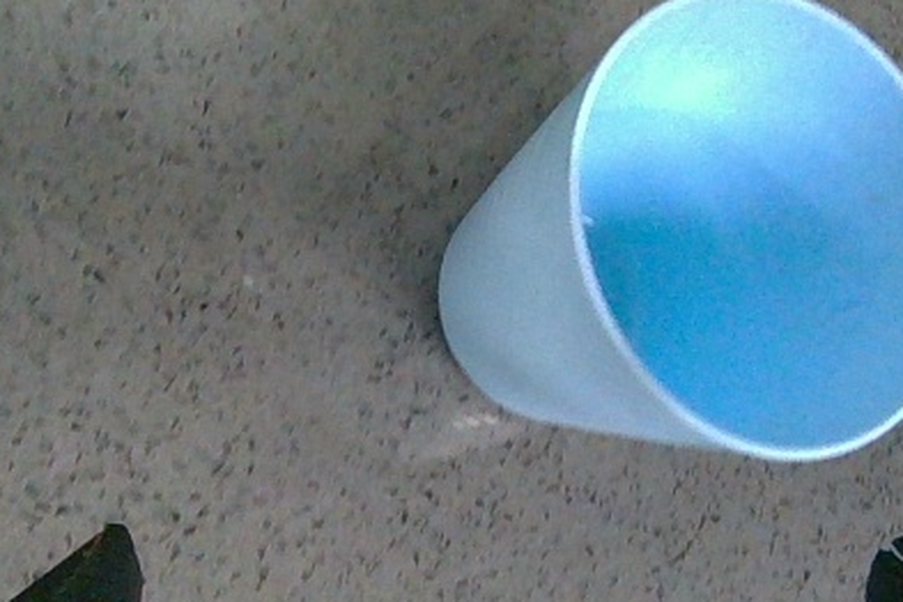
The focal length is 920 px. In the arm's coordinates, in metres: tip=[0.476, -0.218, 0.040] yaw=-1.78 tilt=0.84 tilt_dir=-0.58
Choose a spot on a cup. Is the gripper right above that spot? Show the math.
Cup: pixel (715, 256)
Going straight down, the gripper lands at: (260, 580)
Gap right in the image: about 0.080 m
Gap up in the image: about 0.068 m
Image right, in the arm's axes = (cos(yaw), sin(yaw)) = (cos(-1.78), sin(-1.78)) = (-0.208, -0.978)
Image up, in the arm's axes = (-sin(yaw), cos(yaw)) = (0.978, -0.208)
Move = gap right * image right + gap up * image up = 0.080 * (-0.208, -0.978) + 0.068 * (0.978, -0.208) = (0.050, -0.092) m
Target = tip + move = (0.476, -0.218) + (0.050, -0.092) = (0.526, -0.310) m
Length of the move = sqrt(0.050^2 + (-0.092)^2) = 0.105 m
Lined up (within 0.02 m)? 0.105 >= 0.02, so no
